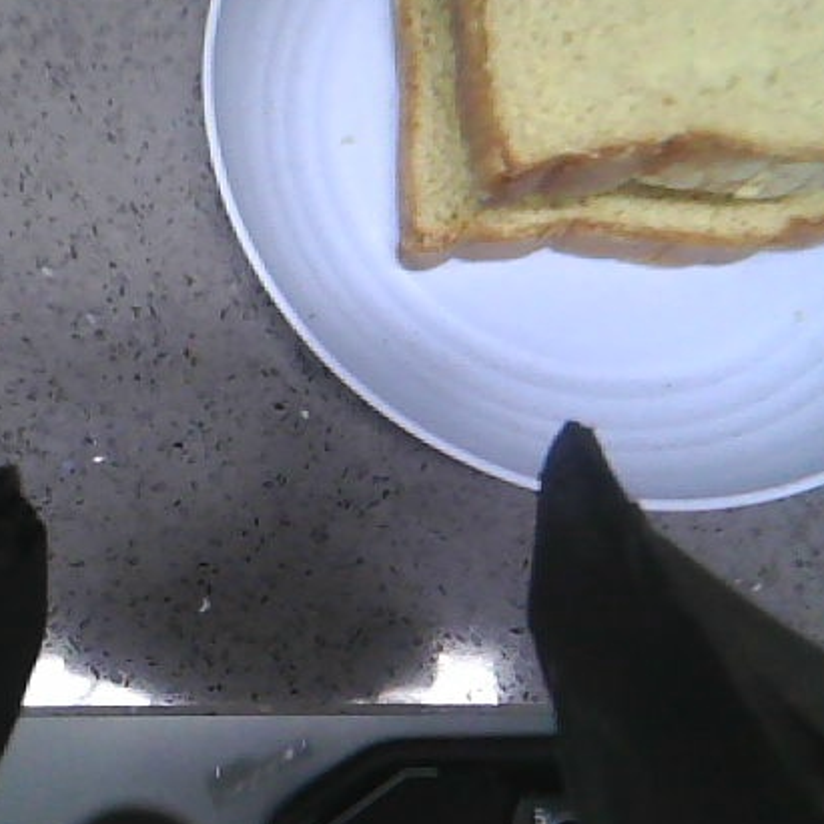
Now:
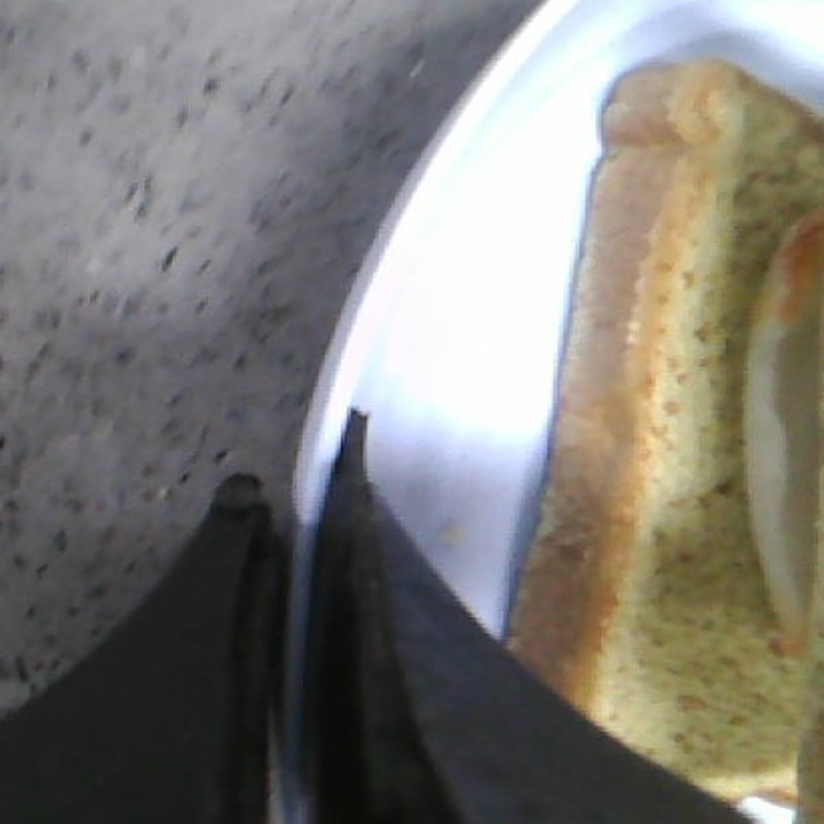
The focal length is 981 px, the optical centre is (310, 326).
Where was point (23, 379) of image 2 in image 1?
[117, 61]
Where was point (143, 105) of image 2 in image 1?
out of view
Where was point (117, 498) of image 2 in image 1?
[172, 115]
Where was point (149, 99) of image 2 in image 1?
out of view
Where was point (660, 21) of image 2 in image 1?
out of view
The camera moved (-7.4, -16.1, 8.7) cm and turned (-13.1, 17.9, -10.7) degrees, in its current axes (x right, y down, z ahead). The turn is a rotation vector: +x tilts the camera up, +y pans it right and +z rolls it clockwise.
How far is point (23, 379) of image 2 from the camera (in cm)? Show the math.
In image 1: (117, 61)
Lens distortion: small
Corrected for the turn = (117, 61) rotated by (13.1, -17.9, 10.7) degrees = (-183, -325)
Disparity in y = -325 - 379 = -704 px
Pixels from centre = -325 - 326 = -651 px
Depth = (focal length · move down - pixels from centre · move ahead) / disparity = (981 · (-16.1) - (-651) · 8.7) / (-704) = (-15794.1 - (-5663.7)) / (-704) = -10130.4 / (-704) = 14.4 cm
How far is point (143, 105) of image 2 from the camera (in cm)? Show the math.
In image 1: out of view, so can't triangulate
Depth by eye ≈ 15.0 cm
